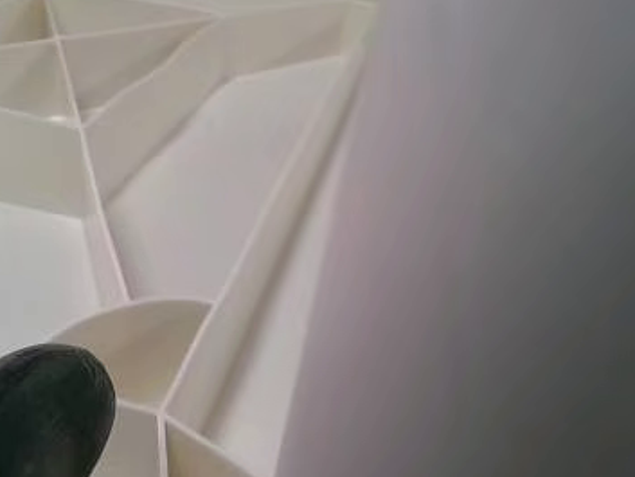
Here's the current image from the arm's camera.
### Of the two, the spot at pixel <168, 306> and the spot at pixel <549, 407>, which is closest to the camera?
spot at pixel <549, 407>

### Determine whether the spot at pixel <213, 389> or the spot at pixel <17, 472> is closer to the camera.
spot at pixel <17, 472>

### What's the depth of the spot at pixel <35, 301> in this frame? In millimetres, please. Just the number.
161

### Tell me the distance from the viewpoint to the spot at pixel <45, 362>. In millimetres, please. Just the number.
80

